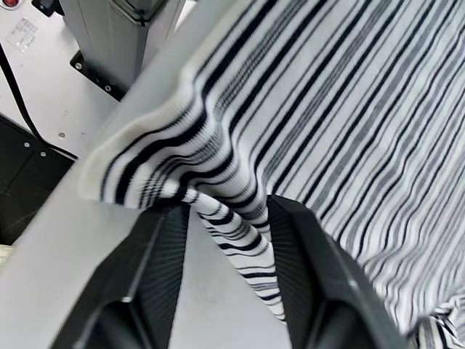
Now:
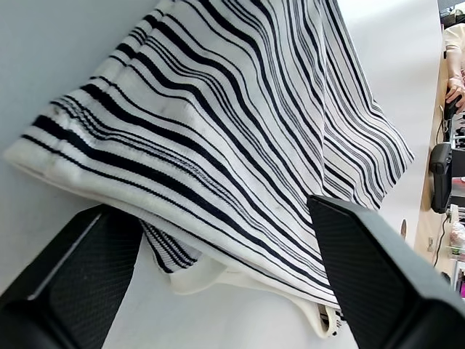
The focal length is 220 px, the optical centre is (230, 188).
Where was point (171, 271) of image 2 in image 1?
moved
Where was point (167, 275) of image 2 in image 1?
moved
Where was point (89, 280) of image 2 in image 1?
on the gripper
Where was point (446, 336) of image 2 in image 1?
on the gripper
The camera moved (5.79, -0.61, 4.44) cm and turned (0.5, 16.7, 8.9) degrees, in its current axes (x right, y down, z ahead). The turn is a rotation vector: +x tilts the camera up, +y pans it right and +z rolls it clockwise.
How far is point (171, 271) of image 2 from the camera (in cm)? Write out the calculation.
In image 1: it moved, so can't triangulate
Depth ~ 9.6 cm
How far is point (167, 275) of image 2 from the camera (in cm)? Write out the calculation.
In image 1: it moved, so can't triangulate
Depth ~ 10.1 cm
